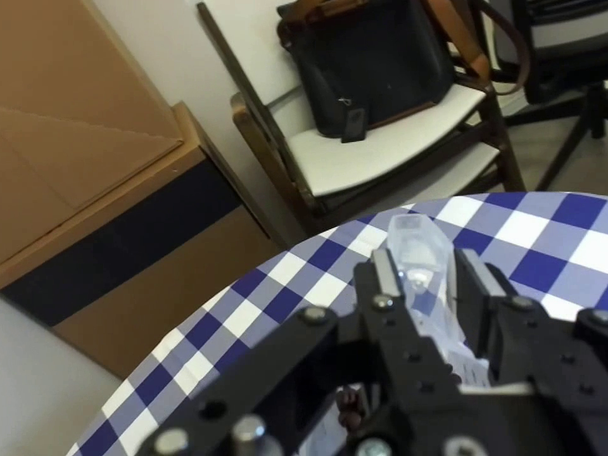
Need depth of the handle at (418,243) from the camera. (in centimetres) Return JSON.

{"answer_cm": 18}

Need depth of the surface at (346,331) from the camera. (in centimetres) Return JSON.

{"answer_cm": 12}

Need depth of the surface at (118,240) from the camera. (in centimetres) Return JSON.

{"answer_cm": 114}

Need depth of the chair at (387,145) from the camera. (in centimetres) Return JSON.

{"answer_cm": 113}

